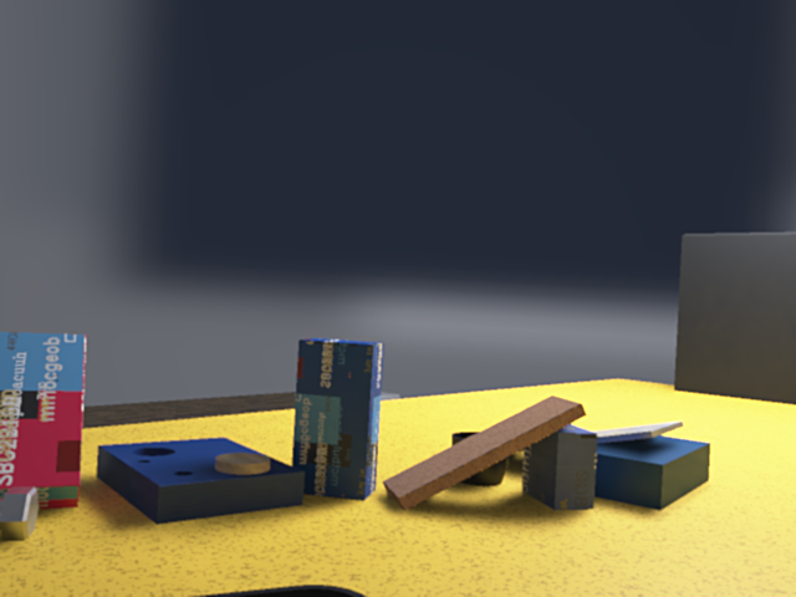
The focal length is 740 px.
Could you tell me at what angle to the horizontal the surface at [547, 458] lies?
around 90°
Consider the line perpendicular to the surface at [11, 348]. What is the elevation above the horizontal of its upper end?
around 48°
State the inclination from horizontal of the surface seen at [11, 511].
around 60°
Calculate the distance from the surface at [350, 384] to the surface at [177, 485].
around 13 centimetres
